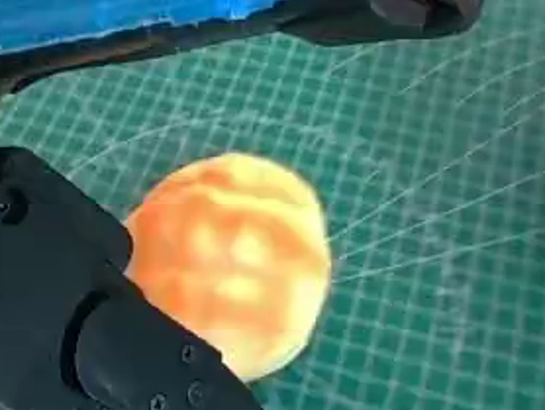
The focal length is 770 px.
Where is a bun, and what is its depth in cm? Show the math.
Position in the image: (228, 259)
Edges: (160, 183), (318, 317)
Size in pixels = sqrt((318 - 160)^2 + (317 - 183)^2) = 207 px
Actual size: about 7.1 cm
Depth = focal length * actual size / size in pixels = 770 * 7.1 / 207 = 26.4 cm
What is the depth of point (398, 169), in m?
0.313
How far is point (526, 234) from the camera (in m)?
0.295
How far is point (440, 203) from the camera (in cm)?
30.4
